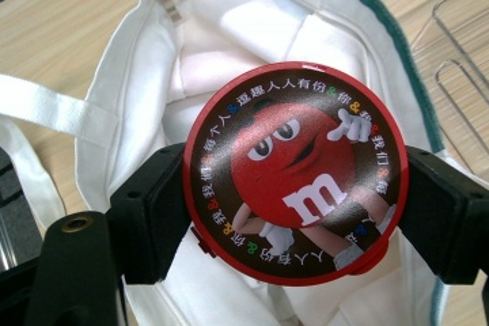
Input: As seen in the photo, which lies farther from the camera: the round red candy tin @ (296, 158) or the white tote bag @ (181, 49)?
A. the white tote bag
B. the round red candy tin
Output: A.
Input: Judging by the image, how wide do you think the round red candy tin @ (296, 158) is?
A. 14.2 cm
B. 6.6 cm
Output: B.
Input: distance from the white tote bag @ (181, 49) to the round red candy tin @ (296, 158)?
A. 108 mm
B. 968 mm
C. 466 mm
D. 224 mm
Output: D.
